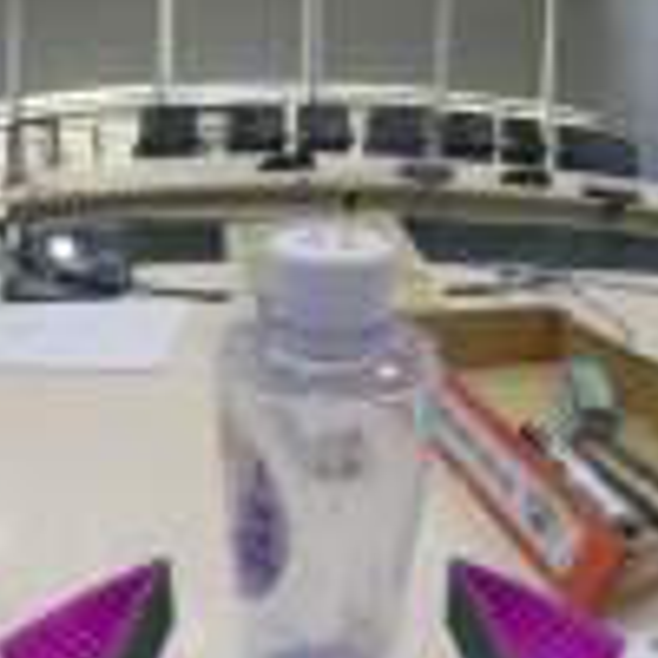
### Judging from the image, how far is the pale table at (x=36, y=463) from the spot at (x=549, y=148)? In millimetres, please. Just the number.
6669

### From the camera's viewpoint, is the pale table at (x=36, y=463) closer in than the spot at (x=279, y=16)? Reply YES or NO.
YES

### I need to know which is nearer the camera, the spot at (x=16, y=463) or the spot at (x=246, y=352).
spot at (x=246, y=352)

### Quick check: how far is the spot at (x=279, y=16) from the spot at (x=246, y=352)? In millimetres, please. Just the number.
5545

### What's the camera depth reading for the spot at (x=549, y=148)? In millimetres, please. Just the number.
6067

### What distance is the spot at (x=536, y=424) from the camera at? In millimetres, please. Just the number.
473

